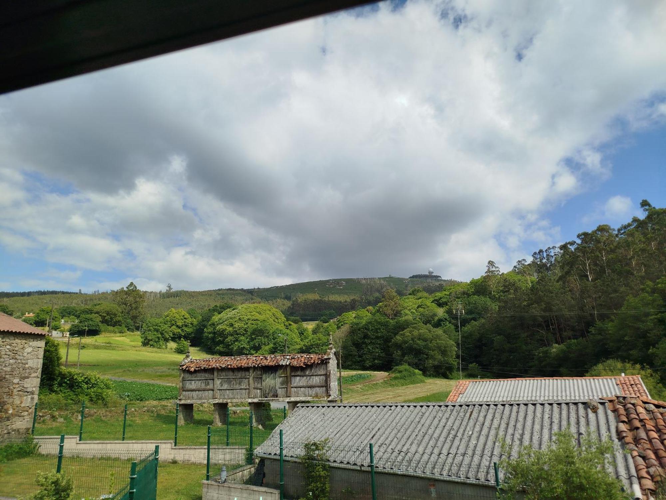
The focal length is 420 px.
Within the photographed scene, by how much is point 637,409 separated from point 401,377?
50.0m

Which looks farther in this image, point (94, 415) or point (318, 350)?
point (318, 350)

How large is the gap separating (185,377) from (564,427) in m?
22.1

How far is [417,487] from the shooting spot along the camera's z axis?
12008 mm

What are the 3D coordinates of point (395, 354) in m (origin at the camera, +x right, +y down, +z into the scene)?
(10.55, 17.49, 70.06)

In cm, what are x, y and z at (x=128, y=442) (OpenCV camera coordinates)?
(-947, 891, 1931)

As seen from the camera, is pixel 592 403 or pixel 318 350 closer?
pixel 592 403

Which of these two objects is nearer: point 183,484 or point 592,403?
point 592,403

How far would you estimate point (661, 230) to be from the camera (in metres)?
56.4

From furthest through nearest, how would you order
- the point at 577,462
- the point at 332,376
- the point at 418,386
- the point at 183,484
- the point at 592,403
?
the point at 418,386 > the point at 332,376 > the point at 183,484 > the point at 592,403 > the point at 577,462

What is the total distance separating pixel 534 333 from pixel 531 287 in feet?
24.3

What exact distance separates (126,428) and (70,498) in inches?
659

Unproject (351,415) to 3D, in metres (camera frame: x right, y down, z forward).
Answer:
(0.74, 6.78, 17.09)

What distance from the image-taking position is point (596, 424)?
478 inches

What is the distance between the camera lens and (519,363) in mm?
61562

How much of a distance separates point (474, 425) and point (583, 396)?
1064cm

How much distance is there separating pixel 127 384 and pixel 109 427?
21.7 m

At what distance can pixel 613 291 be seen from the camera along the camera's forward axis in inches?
2084

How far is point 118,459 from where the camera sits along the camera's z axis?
18.6 metres

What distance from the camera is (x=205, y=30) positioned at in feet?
5.51

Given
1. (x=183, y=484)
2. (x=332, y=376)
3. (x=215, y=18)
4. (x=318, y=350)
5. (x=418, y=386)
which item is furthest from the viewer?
(x=318, y=350)

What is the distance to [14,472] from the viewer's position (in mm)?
16281

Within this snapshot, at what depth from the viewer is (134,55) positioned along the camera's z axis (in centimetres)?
180
